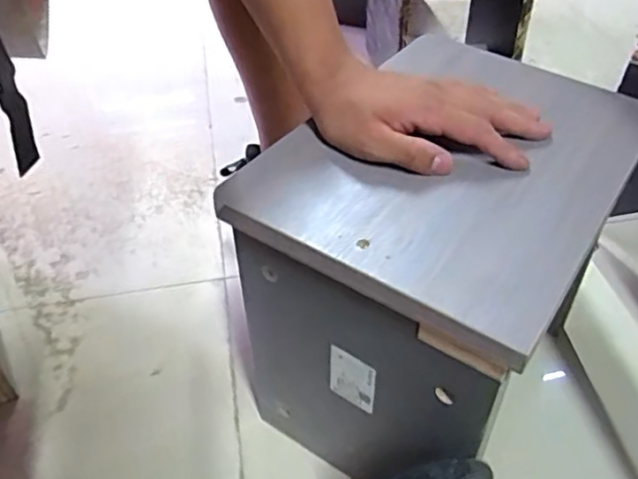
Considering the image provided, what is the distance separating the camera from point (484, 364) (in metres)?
0.354

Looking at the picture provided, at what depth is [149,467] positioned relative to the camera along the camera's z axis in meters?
0.594

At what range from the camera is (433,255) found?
37.7 cm

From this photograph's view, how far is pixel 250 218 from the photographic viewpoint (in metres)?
0.397

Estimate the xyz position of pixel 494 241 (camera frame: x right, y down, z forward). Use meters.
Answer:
(0.113, 0.001, 0.388)

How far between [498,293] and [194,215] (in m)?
0.557

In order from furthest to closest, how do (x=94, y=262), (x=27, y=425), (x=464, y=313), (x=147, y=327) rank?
1. (x=94, y=262)
2. (x=147, y=327)
3. (x=27, y=425)
4. (x=464, y=313)

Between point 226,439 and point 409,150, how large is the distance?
0.351m

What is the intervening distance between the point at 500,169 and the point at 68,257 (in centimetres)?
57.1

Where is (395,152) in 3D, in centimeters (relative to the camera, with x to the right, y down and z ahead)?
(5.3, -6.0, 41.8)

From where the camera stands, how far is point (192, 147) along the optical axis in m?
0.963

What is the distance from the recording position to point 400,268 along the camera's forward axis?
1.195ft

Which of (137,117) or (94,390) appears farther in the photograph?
(137,117)

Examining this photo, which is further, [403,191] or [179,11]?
[179,11]

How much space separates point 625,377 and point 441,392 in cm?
34.6

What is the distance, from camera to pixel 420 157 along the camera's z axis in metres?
0.414

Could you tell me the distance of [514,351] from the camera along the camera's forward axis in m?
0.321

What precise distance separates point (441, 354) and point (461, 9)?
1039 millimetres

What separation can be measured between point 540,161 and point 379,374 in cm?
19.7

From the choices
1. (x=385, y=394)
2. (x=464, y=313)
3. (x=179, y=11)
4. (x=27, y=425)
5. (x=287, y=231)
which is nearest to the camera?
(x=464, y=313)

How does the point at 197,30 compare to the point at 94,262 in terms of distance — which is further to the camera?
the point at 197,30

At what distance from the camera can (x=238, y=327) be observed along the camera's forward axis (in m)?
0.692

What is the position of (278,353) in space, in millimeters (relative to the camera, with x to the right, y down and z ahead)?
(-32, 93, 507)
